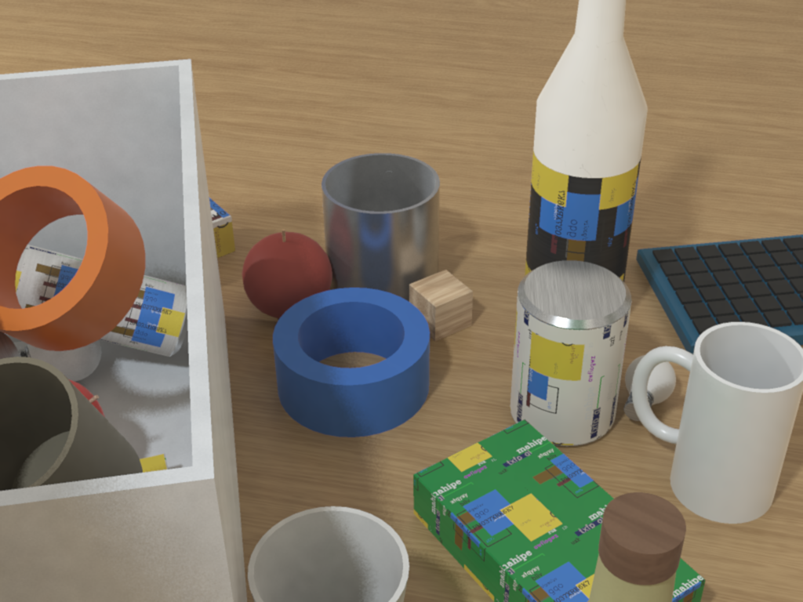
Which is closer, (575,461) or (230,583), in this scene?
(230,583)

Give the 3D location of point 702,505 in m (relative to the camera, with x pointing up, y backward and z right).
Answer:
(-0.131, -0.710, 0.192)

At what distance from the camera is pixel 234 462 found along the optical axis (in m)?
0.728

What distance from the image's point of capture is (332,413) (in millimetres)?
766

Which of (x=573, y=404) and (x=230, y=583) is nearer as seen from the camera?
(x=230, y=583)

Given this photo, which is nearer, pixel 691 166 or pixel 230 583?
pixel 230 583

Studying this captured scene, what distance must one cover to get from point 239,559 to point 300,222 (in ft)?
1.434

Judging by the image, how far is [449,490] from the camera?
0.686 metres

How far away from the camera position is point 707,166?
1.073 metres

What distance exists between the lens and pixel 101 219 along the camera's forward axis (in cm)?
64.3

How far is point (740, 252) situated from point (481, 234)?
21.9 cm

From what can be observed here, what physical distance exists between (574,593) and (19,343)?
0.476 m

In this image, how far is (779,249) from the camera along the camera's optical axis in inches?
36.53

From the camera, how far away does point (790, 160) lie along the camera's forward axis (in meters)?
1.081

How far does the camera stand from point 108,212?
0.650 meters

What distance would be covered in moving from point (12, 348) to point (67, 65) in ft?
2.252

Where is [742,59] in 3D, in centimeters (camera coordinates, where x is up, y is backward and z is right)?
(27.4, -126.6, 38.7)
